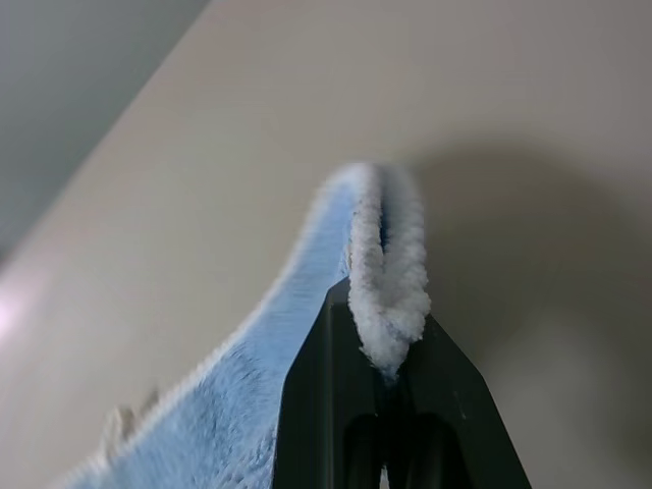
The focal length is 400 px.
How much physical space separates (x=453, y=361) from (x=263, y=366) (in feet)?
0.273

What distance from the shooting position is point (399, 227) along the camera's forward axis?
0.088 meters

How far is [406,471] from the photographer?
0.203 ft

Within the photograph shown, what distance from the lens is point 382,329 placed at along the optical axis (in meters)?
0.065

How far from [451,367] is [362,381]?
0.015 m

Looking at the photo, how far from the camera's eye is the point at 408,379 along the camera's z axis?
0.061 m

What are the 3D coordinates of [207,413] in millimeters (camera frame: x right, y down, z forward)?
(-39, 57, 136)

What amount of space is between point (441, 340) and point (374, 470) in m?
0.023

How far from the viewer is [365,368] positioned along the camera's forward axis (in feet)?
0.202

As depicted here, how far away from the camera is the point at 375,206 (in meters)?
0.088

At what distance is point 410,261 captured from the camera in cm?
7.8

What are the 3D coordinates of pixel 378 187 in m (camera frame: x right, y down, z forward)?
(0.014, -0.013, 0.095)

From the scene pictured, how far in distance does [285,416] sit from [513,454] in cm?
3.3

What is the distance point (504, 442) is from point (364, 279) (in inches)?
1.29

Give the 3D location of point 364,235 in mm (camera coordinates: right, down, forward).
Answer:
(9, -2, 81)

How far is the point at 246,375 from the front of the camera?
13.2 cm

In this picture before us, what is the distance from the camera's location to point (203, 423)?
0.448 ft
